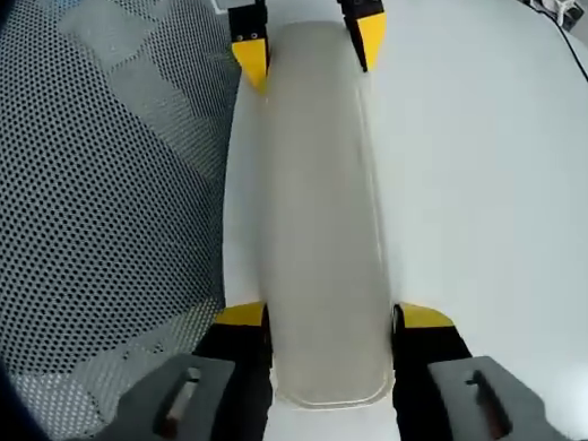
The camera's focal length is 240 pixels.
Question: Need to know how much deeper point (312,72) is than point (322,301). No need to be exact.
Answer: 23 millimetres

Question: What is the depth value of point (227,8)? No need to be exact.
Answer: 87 millimetres

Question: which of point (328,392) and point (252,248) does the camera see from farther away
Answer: point (252,248)

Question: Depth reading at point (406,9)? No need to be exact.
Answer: 156 millimetres

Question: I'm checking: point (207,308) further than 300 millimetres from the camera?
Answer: nope

